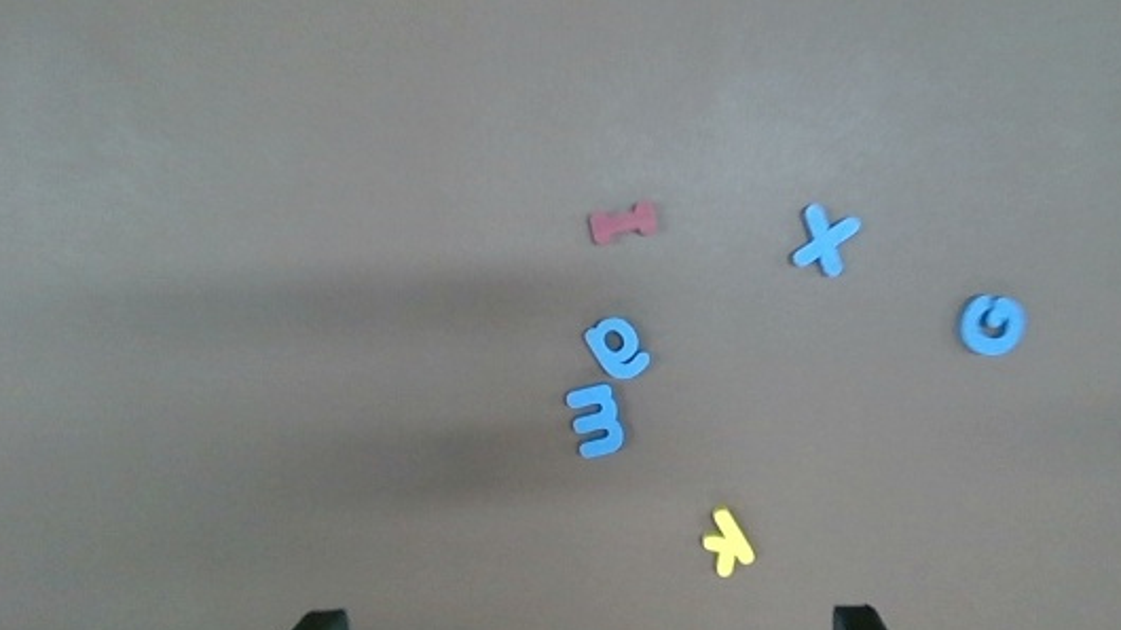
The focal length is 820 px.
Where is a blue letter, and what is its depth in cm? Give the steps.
Location: (622, 362)
Edge pixels: (601, 323), (636, 375)
Size in pixels = √((636 − 601)² + (375 − 323)²) = 63 px
Physical size ≈ 3.3 cm
Distance from the camera = focal length × physical size / size in pixels = 820 × 3.3 / 63 = 43.0 cm
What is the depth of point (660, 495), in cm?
44.7
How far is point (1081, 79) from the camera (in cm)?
42.3
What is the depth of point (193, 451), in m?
0.44
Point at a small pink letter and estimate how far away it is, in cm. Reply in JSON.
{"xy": [639, 218], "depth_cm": 42.4}
